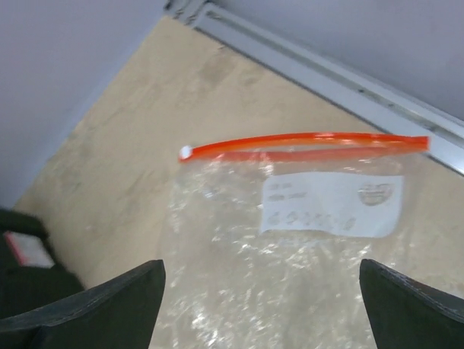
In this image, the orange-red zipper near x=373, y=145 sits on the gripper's right.
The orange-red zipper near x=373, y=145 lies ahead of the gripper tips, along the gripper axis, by 0.144 m.
